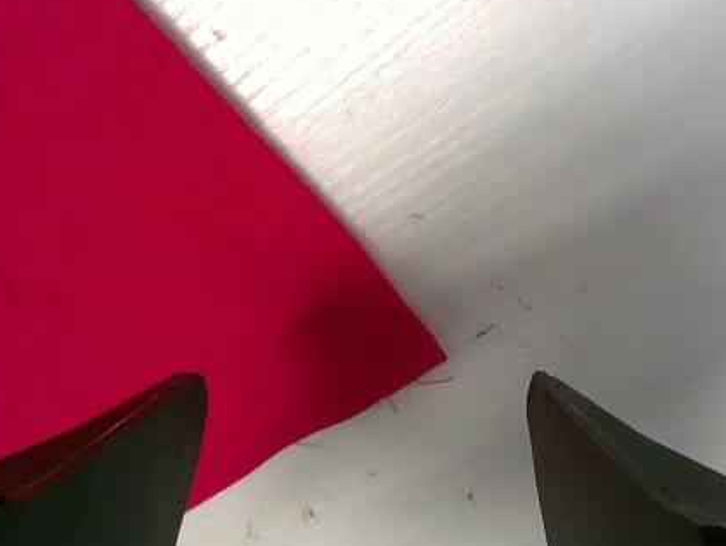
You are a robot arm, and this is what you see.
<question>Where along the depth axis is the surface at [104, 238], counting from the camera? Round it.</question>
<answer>19 centimetres</answer>
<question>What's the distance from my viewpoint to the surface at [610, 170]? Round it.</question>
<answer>17 centimetres</answer>
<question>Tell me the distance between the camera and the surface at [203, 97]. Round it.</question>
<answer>17 centimetres</answer>
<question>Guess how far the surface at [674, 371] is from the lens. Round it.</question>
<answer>18 centimetres</answer>
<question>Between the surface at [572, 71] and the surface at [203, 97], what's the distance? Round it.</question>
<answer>9 centimetres</answer>
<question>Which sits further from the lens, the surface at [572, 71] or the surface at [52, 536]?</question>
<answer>The surface at [572, 71]</answer>
